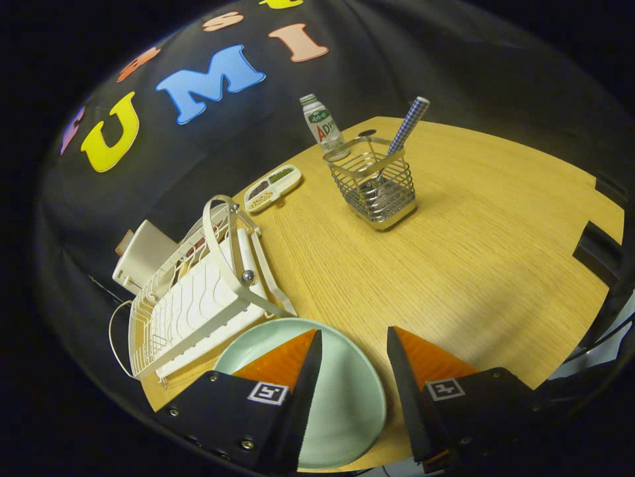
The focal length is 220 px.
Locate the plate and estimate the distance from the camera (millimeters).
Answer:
(349,391), 137 millimeters

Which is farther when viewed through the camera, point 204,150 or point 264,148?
point 264,148

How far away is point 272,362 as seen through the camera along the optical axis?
0.096 metres

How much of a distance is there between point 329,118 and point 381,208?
30.4 centimetres

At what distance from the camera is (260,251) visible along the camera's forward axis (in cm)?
31.9

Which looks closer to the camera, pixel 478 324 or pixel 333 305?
pixel 478 324

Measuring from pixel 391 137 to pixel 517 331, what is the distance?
543 millimetres

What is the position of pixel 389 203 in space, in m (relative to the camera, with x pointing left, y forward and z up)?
(-0.084, 0.243, 0.048)

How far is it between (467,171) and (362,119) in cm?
69.6

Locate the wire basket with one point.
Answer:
(376, 185)

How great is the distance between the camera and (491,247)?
169 millimetres

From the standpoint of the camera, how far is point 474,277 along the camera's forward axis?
159 mm

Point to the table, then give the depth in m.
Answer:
(488, 265), 0.159 m

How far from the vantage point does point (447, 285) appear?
0.169 meters

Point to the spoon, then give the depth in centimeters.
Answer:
(399, 142), 18.2 centimeters

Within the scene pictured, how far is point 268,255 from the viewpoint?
33.7 centimetres

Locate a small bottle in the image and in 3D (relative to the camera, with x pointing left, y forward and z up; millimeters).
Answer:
(323, 126), at (-1, 407, 275)

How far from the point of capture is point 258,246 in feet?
1.140

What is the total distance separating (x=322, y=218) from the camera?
339 millimetres

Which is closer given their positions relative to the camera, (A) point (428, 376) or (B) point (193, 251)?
(A) point (428, 376)

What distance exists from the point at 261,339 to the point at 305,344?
0.121 metres

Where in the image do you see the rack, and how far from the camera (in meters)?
(197,311), 0.324 meters

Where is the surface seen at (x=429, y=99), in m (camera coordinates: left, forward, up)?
(-0.408, 0.606, 0.653)
